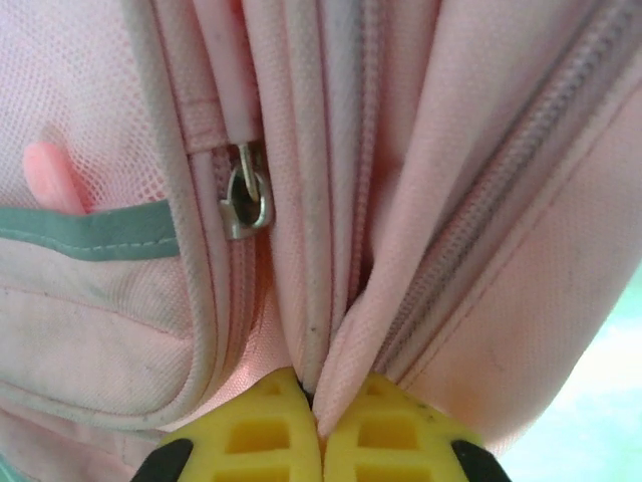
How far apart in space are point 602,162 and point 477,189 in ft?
0.068

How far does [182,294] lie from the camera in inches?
3.27

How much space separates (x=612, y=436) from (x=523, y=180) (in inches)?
3.38

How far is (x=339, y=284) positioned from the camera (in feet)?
0.252

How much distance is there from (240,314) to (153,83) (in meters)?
0.051

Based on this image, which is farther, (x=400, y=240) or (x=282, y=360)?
(x=282, y=360)

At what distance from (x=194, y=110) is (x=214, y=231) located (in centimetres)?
2.3

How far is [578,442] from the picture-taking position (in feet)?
0.372

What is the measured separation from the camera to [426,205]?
0.063m

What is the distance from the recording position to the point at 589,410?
109 millimetres

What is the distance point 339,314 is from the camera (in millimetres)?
79

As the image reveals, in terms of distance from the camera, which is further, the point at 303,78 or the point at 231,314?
the point at 231,314

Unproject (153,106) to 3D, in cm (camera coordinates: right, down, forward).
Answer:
(-2.8, -2.3, 6.6)

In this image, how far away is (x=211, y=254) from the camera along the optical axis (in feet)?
0.261

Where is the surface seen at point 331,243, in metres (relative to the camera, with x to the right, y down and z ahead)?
(0.002, 0.000, 0.074)

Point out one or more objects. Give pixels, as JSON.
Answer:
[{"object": "mesh pocket", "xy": [91, 151]}]

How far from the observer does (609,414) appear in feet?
0.350
